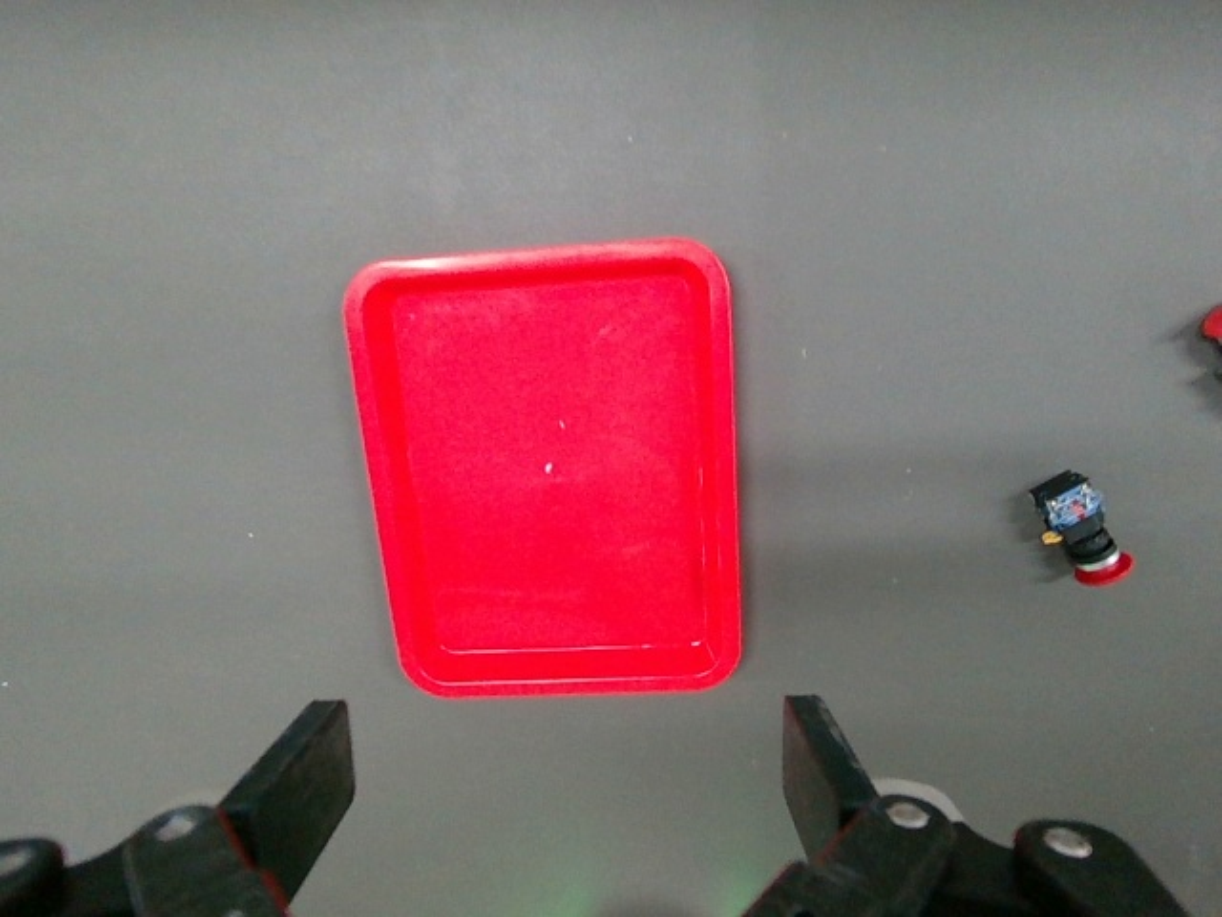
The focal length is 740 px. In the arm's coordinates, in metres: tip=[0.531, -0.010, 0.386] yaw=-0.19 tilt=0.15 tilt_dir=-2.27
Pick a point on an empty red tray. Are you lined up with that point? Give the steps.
Empty red tray: at (545, 467)
Spot straight below the gripper: (642, 434)
Offset right in the picture ≈ -0.074 m
Offset up in the picture ≈ -0.025 m
Picture right, in the arm's axes = (cos(yaw), sin(yaw)) = (cos(-0.19), sin(-0.19)) = (0.982, -0.189)
Picture up, in the arm's axes = (-sin(yaw), cos(yaw)) = (0.189, 0.982)
Move = offset right × picture right + offset up × picture up = -0.074 × (0.982, -0.189) + (-0.025) × (0.189, 0.982) = (-0.077, -0.011) m
Target = tip + move = (0.531, -0.010) + (-0.077, -0.011) = (0.454, -0.021) m
Length of the move = √((-0.077)² + (-0.011)²) = 0.078 m
Lined up (within 0.02 m)? 0.078 ≥ 0.02, so no
